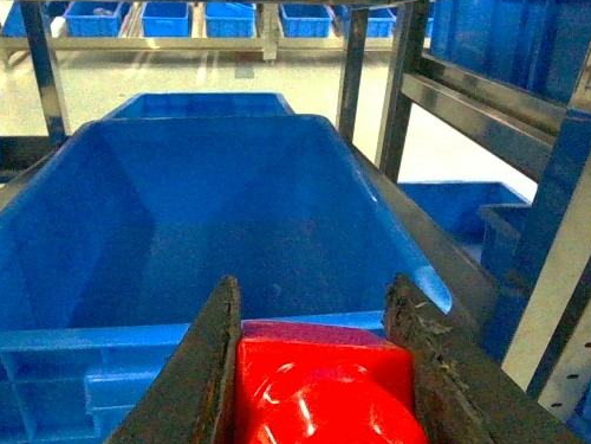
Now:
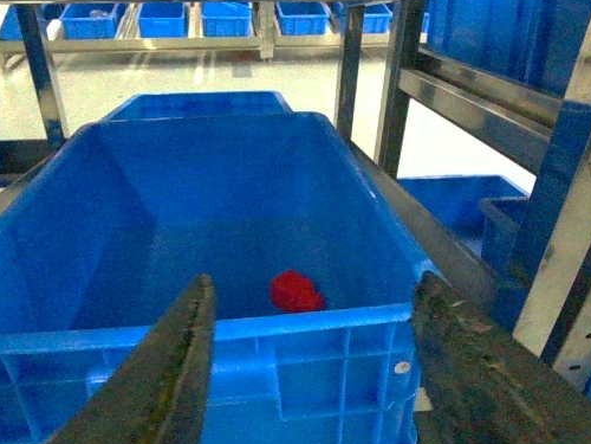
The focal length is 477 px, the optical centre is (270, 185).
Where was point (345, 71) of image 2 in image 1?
[348, 74]
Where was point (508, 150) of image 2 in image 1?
[510, 157]
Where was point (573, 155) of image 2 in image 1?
[576, 164]
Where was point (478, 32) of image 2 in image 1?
[481, 39]
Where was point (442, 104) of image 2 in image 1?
[445, 110]
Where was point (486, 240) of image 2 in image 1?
[486, 247]
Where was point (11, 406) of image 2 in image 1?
[7, 403]
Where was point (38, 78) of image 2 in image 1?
[41, 75]
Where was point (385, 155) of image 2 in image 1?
[387, 159]
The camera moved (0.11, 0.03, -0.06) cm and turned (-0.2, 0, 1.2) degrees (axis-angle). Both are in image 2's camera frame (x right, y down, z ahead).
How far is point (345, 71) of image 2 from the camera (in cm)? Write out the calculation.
In image 1: (348, 74)
Lens distortion: small
With the camera's turn undone = (348, 74) rotated by (0.2, 0, -1.2) degrees = (346, 71)
Disparity in x = 346 - 345 = 1 px, too small to triangulate
Depth by eye ≈ 106.5 cm
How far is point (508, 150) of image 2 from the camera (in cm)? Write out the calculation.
In image 1: (510, 157)
Lens distortion: small
With the camera's turn undone = (510, 157) rotated by (0.2, 0, -1.2) degrees = (509, 150)
Disparity in x = 509 - 508 = 1 px, too small to triangulate
Depth by eye ≈ 65.1 cm
